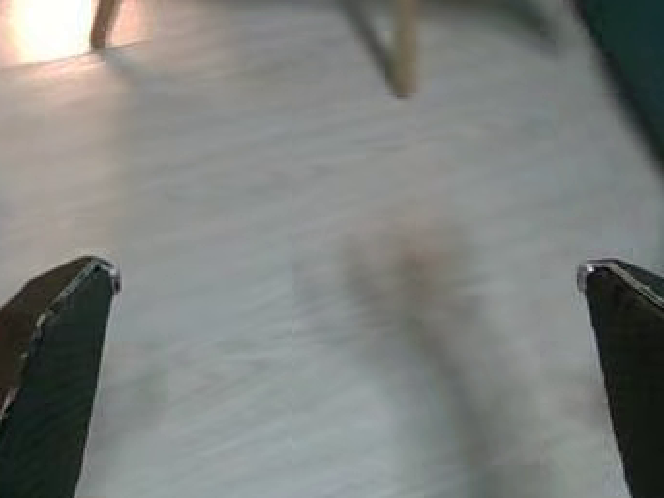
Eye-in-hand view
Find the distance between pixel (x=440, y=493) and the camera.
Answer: 83.4 centimeters
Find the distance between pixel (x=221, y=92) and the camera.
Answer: 99.9 centimeters
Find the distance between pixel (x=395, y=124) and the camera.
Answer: 100.5 centimeters
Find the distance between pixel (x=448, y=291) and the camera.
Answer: 91.1 centimeters
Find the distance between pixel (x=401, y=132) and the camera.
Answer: 99.9 centimeters
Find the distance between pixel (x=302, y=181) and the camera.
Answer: 95.0 centimeters
